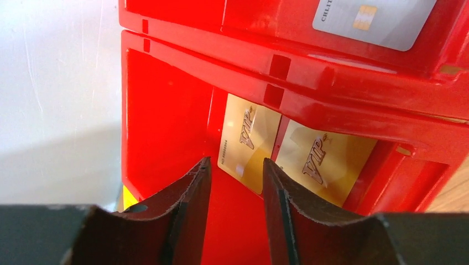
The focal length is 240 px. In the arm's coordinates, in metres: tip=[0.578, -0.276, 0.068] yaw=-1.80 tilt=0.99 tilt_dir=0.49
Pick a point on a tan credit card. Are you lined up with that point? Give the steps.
Tan credit card: pixel (251, 121)
Spot straight below the gripper: (273, 151)
Offset right in the picture ≈ -0.021 m
Offset up in the picture ≈ 0.020 m
Picture right, in the arm's axes = (cos(yaw), sin(yaw)) = (cos(-1.80), sin(-1.80)) = (-0.227, -0.974)
Picture up, in the arm's axes = (-sin(yaw), cos(yaw)) = (0.974, -0.227)
Move = offset right × picture right + offset up × picture up = -0.021 × (-0.227, -0.974) + 0.020 × (0.974, -0.227) = (0.024, 0.016) m
Goal = tip + move = (0.578, -0.276) + (0.024, 0.016) = (0.602, -0.260) m
Distance to move = √(0.024² + 0.016²) = 0.029 m
Lined up (within 0.02 m)? 0.029 ≥ 0.02, so no
